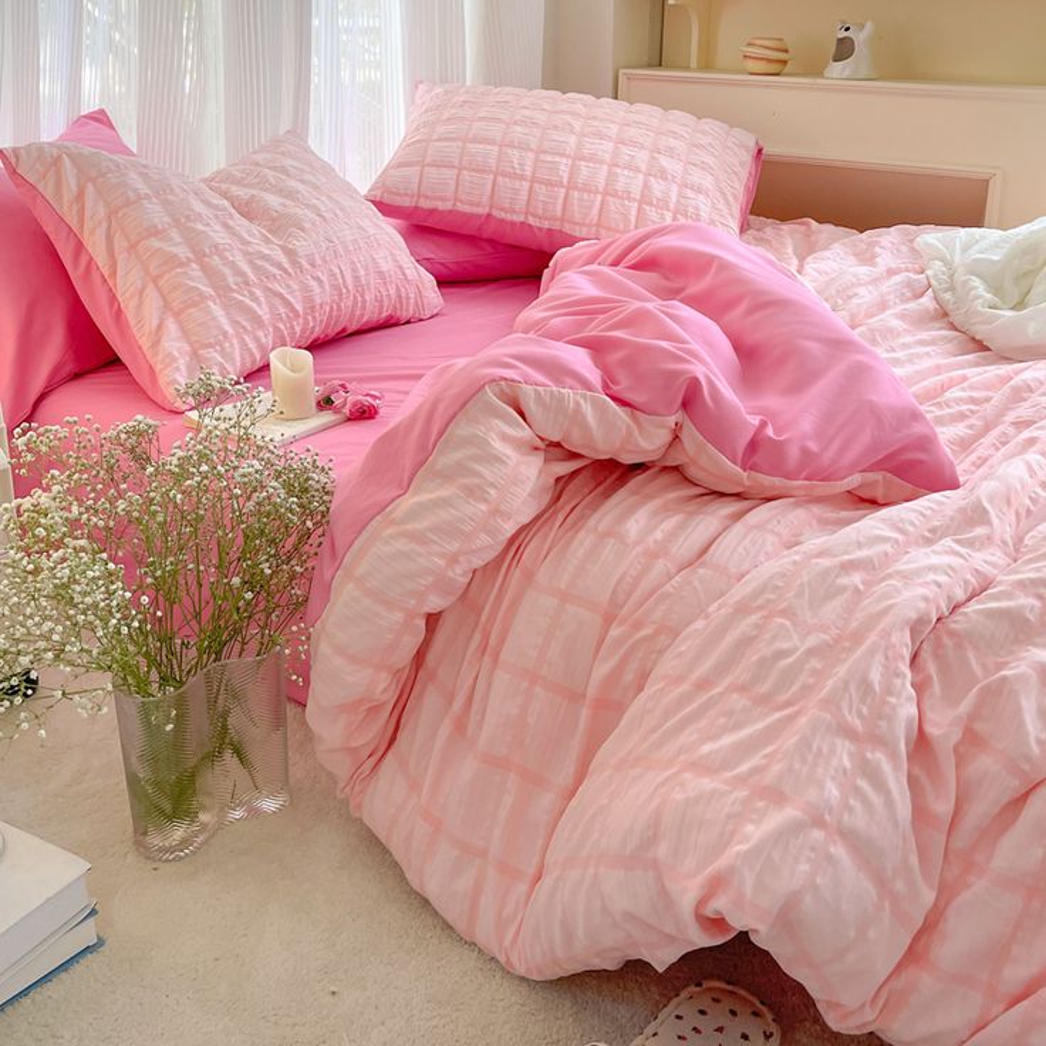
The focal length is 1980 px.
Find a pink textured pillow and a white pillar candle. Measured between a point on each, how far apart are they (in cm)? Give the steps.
Pink textured pillow: pixel (563, 166), depth ≈ 333.6 cm
White pillar candle: pixel (293, 381), depth ≈ 274.5 cm
Offset across the image ≈ 55.9 cm
Depth offset = 333.6 − 274.5 = 59.1 cm
Distance = √(offset across the image² + depth offset²) = √(55.9² + 59.1²) = 81.3 cm
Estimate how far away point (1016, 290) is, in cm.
311.1
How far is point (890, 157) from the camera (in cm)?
386.6
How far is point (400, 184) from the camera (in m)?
3.360
